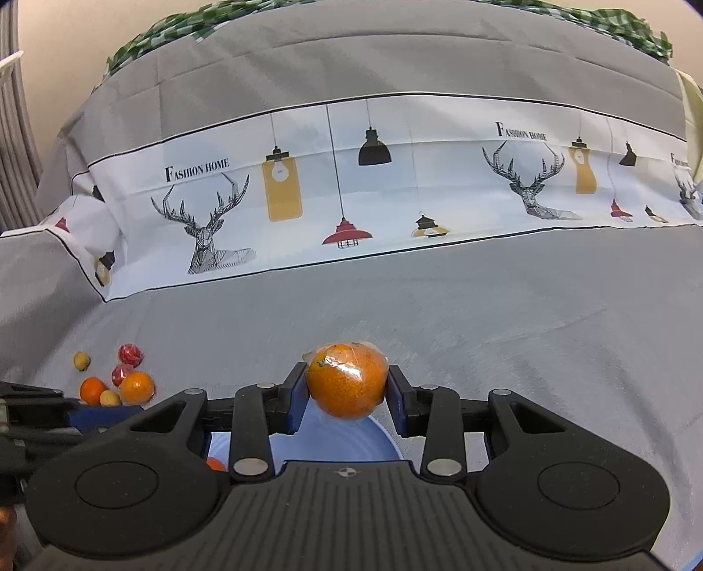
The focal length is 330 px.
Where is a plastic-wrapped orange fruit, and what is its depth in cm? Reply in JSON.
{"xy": [345, 373], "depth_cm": 12.1}
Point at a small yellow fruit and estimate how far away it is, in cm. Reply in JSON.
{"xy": [81, 359], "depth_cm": 33.7}
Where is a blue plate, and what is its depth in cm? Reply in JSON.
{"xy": [323, 439], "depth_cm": 25.7}
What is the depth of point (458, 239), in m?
0.494
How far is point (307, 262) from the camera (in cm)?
49.3
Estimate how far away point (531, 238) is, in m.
0.478
